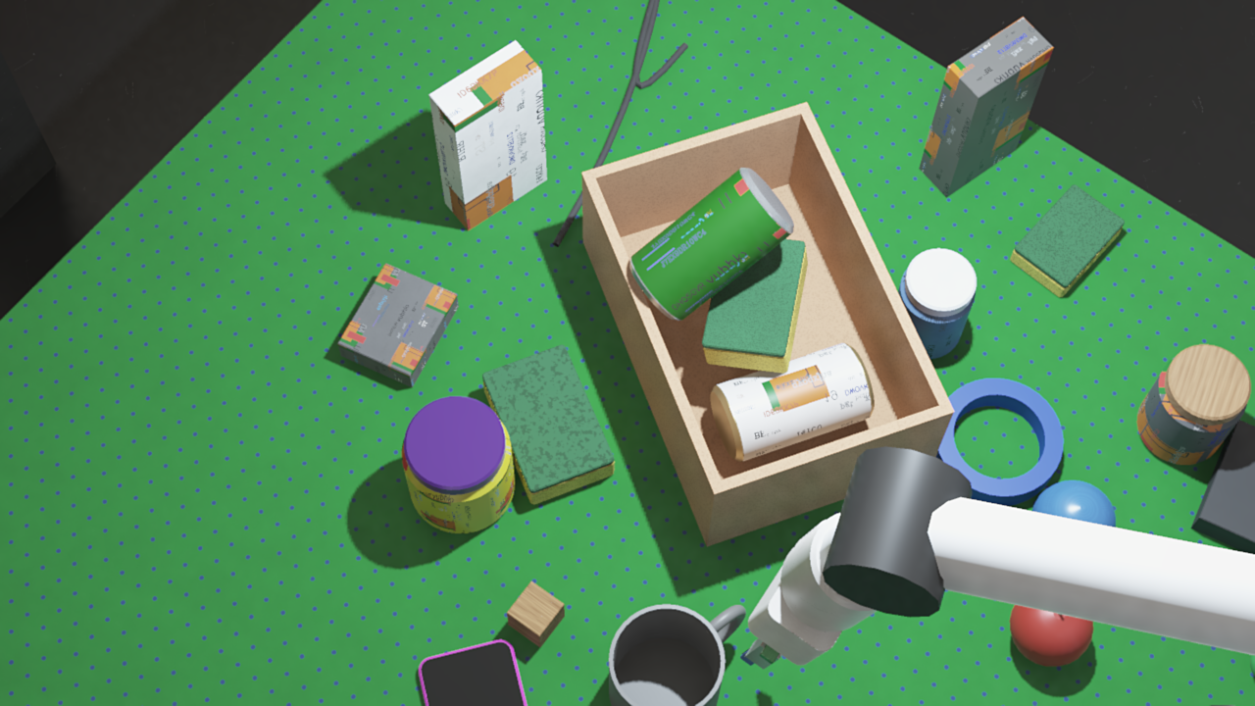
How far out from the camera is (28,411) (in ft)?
5.355

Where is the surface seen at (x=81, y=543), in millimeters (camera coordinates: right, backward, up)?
(-444, -1583, -155)

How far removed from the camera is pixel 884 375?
1.631 m

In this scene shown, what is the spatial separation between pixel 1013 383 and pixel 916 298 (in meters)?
0.121

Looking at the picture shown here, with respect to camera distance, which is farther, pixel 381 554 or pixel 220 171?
pixel 220 171

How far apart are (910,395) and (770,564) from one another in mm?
178

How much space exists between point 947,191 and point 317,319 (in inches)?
22.18

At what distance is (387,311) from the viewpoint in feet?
5.403

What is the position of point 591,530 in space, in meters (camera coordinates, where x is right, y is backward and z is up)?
(-0.029, -1.593, -0.146)

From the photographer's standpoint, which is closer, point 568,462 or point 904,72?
point 568,462

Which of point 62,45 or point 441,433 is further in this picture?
point 62,45

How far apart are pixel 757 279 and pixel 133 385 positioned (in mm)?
533

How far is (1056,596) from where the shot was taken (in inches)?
44.55

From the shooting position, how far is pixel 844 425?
159.9cm

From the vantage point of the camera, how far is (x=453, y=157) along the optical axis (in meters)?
1.609

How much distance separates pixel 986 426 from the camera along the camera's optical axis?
1.637m

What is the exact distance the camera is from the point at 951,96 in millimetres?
1617

